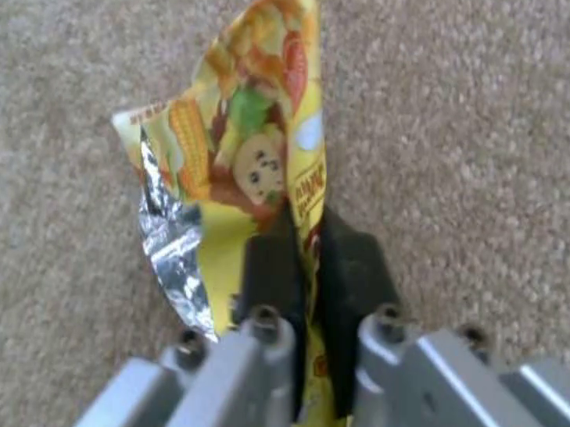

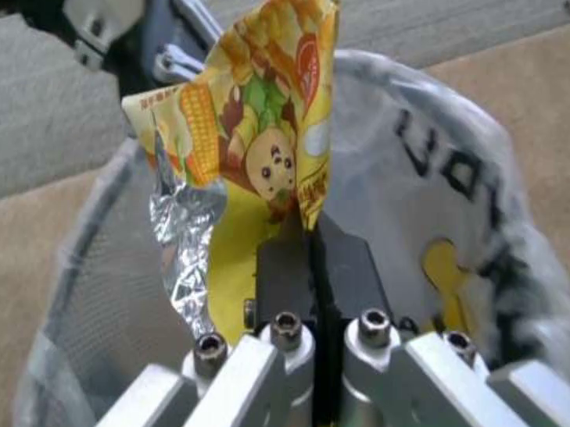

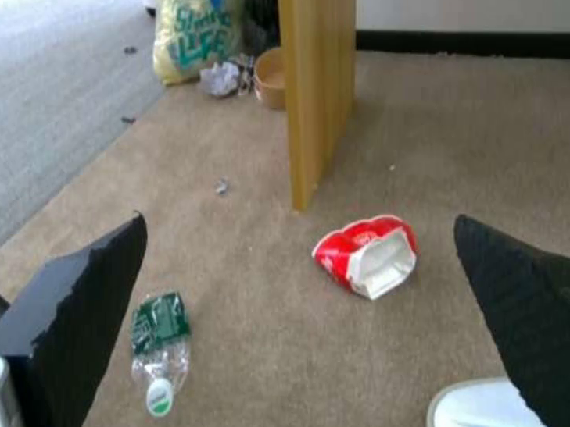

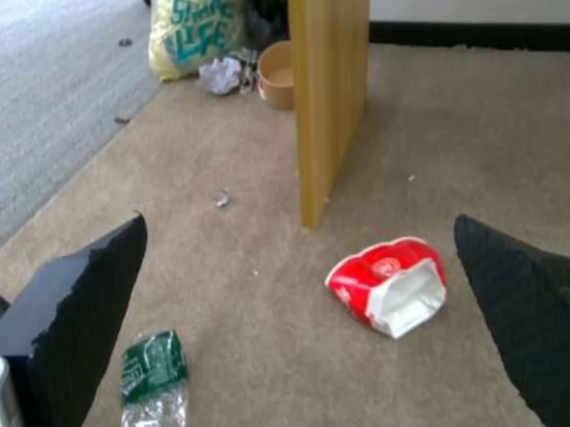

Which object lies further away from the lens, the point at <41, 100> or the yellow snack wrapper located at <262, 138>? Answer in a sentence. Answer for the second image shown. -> From the camera's viewpoint, the farther of the point at <41, 100> and the yellow snack wrapper located at <262, 138> is the point at <41, 100>.
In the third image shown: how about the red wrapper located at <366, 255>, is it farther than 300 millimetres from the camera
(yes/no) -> yes
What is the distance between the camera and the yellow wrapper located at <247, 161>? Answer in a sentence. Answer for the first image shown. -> The depth of the yellow wrapper located at <247, 161> is 130 millimetres.
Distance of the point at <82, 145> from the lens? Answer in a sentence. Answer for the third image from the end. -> From where the picture was taken, the point at <82, 145> is about 677 millimetres away.
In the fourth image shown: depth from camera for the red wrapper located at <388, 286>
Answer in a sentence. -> From where the picture was taken, the red wrapper located at <388, 286> is about 461 millimetres away.
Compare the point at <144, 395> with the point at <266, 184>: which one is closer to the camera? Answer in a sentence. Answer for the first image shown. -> Of the point at <266, 184> and the point at <144, 395>, the one nearer the lens is the point at <144, 395>.
